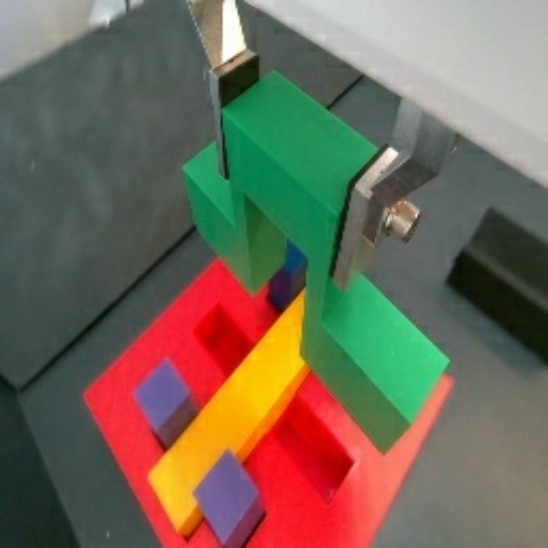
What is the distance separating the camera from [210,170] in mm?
209

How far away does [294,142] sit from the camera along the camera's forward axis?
13.4cm

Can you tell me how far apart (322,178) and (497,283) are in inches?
12.36

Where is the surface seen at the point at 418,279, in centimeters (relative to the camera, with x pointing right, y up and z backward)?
(18.1, -0.3, -40.1)

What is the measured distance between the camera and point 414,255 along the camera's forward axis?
1.370ft

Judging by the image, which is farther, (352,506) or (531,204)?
(531,204)

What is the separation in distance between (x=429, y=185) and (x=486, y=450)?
27.5cm

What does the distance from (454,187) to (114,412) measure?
0.47 meters

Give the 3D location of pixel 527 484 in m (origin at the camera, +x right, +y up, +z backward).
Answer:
(0.231, -0.139, -0.295)

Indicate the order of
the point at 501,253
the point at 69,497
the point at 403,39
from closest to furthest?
the point at 403,39, the point at 69,497, the point at 501,253

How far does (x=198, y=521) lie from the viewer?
24.1cm

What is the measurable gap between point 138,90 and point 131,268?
162 mm

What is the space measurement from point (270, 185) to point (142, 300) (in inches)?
12.12

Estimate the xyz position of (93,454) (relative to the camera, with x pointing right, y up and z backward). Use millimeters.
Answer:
(-169, -130, -322)

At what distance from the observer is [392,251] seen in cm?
42.2

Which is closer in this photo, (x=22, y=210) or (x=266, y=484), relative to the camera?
(x=266, y=484)

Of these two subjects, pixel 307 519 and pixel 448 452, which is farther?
pixel 448 452

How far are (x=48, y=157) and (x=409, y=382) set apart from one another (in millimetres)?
392

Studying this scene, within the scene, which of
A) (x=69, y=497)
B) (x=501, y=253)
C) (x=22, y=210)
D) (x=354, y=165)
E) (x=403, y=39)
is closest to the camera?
(x=403, y=39)

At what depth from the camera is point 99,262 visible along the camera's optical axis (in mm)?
388

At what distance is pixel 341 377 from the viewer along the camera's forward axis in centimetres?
17.5

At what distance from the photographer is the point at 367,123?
1.782 feet

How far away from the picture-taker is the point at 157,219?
1.378 ft
